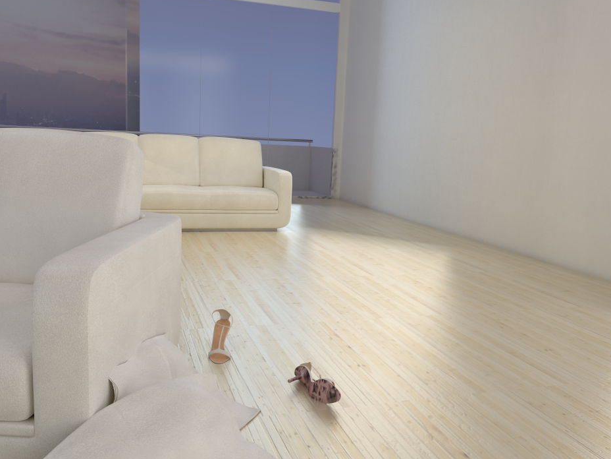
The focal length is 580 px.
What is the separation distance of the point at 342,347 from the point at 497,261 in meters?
2.48

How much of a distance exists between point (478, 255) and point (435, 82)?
2324 mm

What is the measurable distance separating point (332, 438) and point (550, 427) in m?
0.71

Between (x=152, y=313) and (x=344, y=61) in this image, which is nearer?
(x=152, y=313)

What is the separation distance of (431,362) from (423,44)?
4963 mm

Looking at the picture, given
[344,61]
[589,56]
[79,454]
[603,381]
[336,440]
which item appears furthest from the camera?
[344,61]

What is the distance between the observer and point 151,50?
7.94 metres

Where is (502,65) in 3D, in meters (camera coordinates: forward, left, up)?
(5.17, -1.74, 1.45)

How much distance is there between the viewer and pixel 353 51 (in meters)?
8.47

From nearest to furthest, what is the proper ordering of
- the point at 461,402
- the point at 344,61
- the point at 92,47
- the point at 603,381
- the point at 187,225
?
the point at 461,402 → the point at 603,381 → the point at 187,225 → the point at 344,61 → the point at 92,47

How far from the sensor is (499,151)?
5209mm

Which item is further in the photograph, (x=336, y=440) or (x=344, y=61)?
(x=344, y=61)

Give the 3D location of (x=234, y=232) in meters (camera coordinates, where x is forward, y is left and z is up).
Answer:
(5.40, 0.66, -0.03)

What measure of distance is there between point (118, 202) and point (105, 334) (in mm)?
601

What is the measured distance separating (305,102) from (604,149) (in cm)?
524

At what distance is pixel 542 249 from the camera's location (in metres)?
4.66

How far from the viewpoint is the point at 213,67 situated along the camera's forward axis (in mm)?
8216

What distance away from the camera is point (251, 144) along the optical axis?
6.03m

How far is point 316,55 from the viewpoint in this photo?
28.3 feet

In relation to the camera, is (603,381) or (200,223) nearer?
(603,381)

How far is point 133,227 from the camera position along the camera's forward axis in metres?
1.78

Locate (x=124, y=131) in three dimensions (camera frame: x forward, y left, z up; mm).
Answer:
(9055, 2791, 1504)

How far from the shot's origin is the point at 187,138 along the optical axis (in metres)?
5.84
